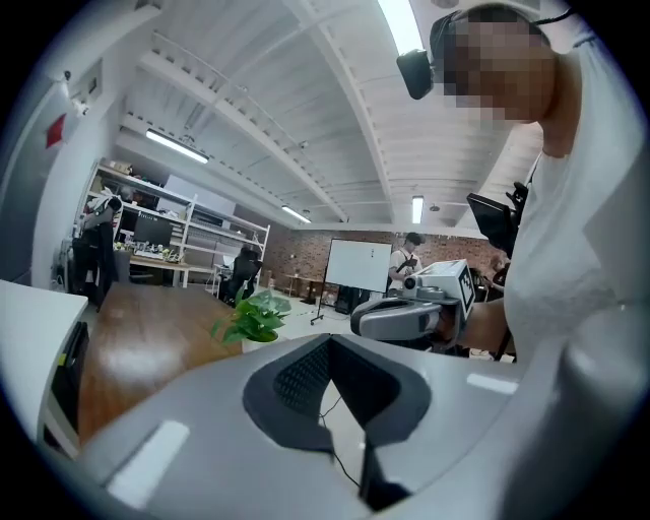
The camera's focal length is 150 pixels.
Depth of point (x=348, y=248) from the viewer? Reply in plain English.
The distance from the camera to point (x=348, y=248) comes out to 2.95 metres.

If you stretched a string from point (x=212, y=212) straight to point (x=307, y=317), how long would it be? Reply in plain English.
As the crow flies, point (x=212, y=212) to point (x=307, y=317) is 3.04 metres.

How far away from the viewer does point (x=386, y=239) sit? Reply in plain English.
Seen from the camera, point (x=386, y=239) lies at a depth of 4.08 metres.

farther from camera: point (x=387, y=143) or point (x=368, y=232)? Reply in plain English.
In terms of distance to the camera, between point (x=387, y=143) and point (x=368, y=232) the larger belongs to point (x=368, y=232).

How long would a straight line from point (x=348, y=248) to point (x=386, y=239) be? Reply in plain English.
distance from point (x=348, y=248) to point (x=386, y=239) is roughly 1.69 metres

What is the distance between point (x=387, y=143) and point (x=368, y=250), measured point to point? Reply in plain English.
The estimated distance from point (x=368, y=250) to point (x=387, y=143) is 1.77 metres.

